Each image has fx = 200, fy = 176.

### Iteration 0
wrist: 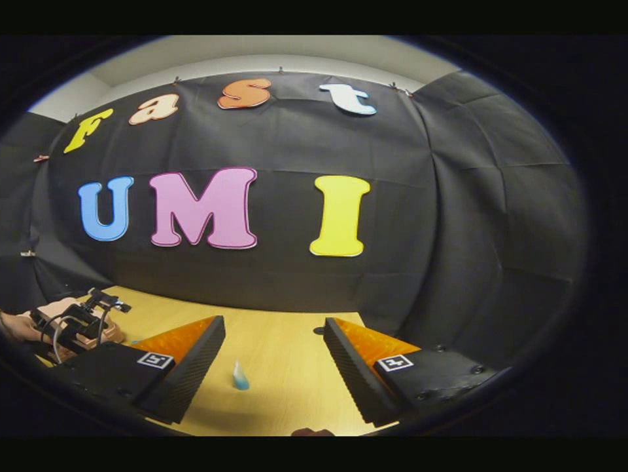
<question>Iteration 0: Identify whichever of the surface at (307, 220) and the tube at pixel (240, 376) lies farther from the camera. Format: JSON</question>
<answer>{"answer": "surface at (307, 220)"}</answer>

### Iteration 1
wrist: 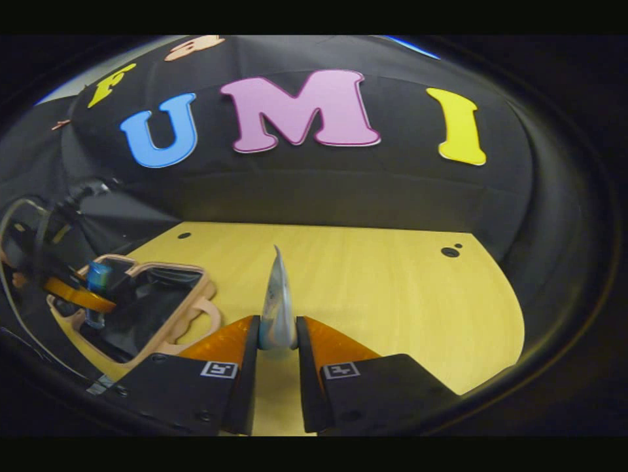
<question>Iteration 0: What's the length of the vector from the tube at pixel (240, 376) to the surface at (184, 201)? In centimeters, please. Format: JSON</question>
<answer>{"answer_cm": 56.9}</answer>
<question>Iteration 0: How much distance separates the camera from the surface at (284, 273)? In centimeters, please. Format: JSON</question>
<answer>{"answer_cm": 61.0}</answer>

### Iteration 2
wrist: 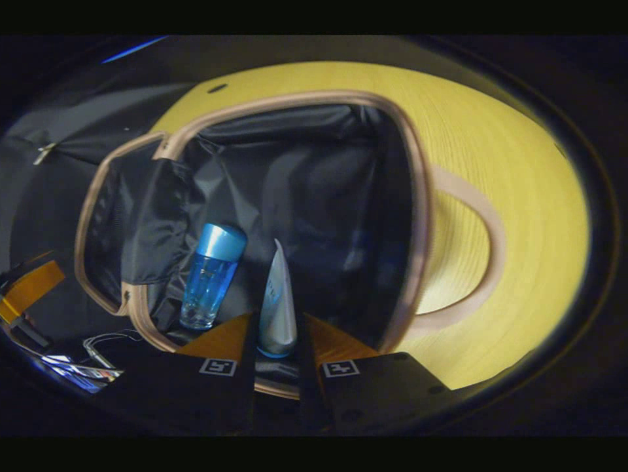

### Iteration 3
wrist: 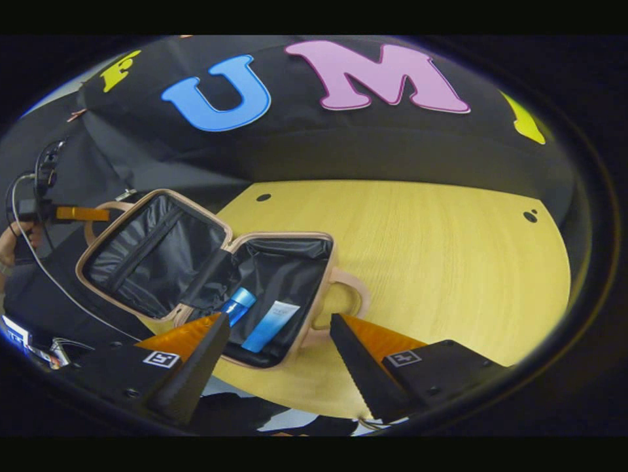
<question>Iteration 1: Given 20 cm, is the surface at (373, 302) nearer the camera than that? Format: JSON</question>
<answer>{"answer": false}</answer>
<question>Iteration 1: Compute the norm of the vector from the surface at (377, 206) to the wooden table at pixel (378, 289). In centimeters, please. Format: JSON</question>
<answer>{"answer_cm": 28.6}</answer>
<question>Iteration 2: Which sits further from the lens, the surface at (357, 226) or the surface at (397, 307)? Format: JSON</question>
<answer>{"answer": "surface at (357, 226)"}</answer>
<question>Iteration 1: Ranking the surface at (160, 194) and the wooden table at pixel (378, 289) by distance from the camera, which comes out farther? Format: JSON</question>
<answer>{"answer": "surface at (160, 194)"}</answer>
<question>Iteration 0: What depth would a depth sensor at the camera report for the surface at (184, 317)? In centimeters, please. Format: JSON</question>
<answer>{"answer_cm": 52.0}</answer>
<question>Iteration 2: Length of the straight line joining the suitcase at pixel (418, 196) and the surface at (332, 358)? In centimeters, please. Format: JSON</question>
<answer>{"answer_cm": 11.9}</answer>
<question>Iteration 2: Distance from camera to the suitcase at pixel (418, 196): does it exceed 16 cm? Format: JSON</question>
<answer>{"answer": false}</answer>
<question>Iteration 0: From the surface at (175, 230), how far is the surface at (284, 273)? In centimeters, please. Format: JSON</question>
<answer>{"answer_cm": 39.5}</answer>
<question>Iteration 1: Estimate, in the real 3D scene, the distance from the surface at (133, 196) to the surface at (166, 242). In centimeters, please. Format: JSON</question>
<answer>{"answer_cm": 25.9}</answer>
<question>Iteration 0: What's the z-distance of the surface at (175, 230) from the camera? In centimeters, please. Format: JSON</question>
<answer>{"answer_cm": 52.3}</answer>
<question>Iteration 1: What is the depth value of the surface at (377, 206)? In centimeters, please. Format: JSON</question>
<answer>{"answer_cm": 55.2}</answer>
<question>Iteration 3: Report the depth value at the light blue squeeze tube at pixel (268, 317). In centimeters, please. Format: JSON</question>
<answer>{"answer_cm": 30.6}</answer>
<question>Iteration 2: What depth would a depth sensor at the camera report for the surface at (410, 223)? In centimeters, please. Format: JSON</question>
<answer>{"answer_cm": 11.8}</answer>
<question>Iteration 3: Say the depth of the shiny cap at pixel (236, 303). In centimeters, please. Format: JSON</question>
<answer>{"answer_cm": 32.4}</answer>
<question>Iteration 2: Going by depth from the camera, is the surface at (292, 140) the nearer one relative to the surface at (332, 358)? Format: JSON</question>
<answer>{"answer": false}</answer>
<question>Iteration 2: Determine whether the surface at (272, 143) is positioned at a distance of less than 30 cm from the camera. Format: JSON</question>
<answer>{"answer": true}</answer>
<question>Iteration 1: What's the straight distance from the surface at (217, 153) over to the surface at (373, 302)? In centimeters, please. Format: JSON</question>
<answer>{"answer_cm": 58.1}</answer>
